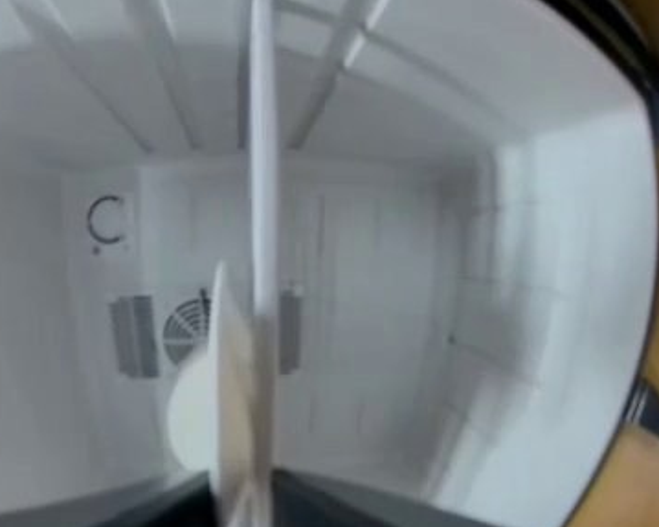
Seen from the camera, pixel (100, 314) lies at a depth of 20 centimetres.
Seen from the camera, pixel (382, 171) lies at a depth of 28 centimetres.
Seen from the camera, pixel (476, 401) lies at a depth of 23 centimetres.
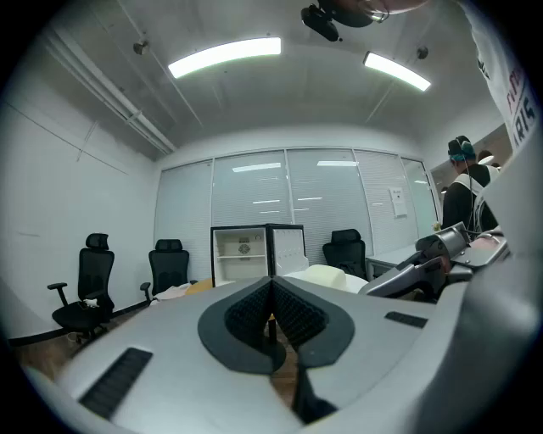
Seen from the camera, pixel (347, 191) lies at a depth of 154 centimetres.
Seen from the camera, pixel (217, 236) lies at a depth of 88 centimetres.
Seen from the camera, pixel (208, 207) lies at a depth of 160 centimetres.
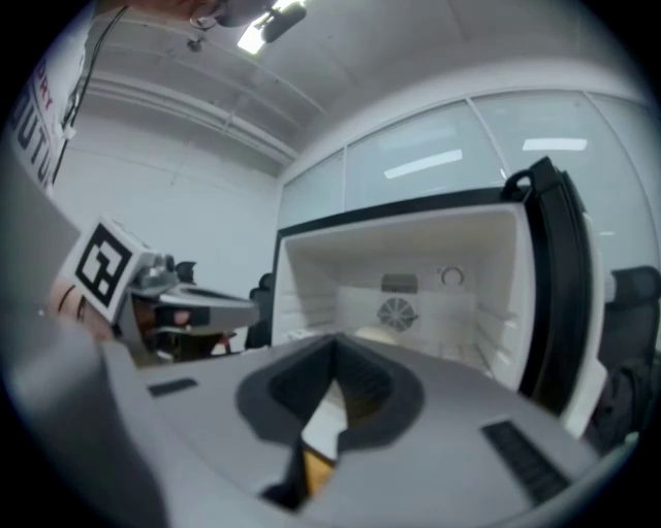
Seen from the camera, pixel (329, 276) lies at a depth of 41 centimetres.
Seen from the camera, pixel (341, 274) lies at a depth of 44 centimetres.
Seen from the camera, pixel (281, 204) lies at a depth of 189 centimetres.
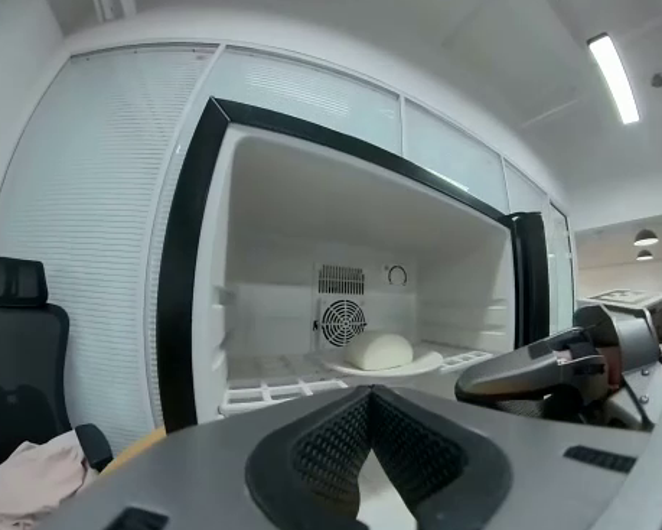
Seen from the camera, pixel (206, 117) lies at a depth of 12 centimetres.
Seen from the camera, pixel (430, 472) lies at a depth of 5 centimetres.
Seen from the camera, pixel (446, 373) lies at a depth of 22 centimetres.
